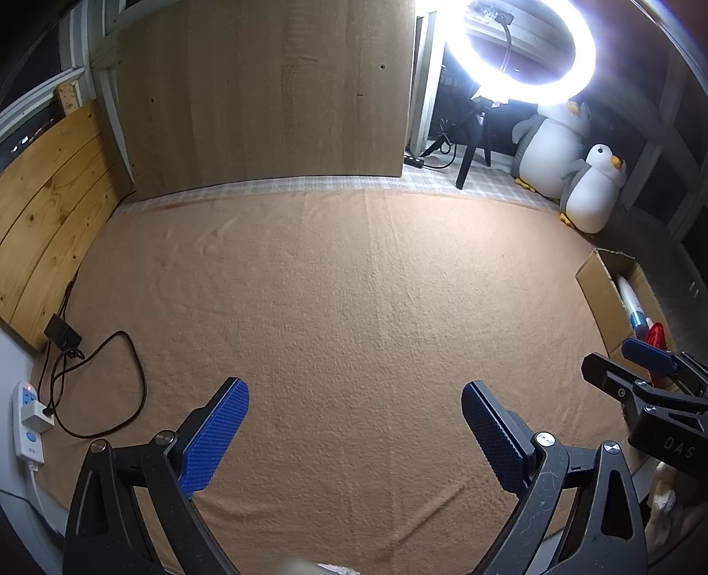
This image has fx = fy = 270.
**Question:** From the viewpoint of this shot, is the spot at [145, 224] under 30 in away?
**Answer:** yes

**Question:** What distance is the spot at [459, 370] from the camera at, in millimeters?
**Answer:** Around 259 mm.

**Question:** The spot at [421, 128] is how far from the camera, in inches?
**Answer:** About 17.6 in from the camera.

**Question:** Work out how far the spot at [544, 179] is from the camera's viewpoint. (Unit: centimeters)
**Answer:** It's 44.8 cm away.

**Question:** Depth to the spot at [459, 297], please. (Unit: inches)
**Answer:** It's 12.2 in away.

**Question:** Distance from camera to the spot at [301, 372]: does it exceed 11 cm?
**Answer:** yes

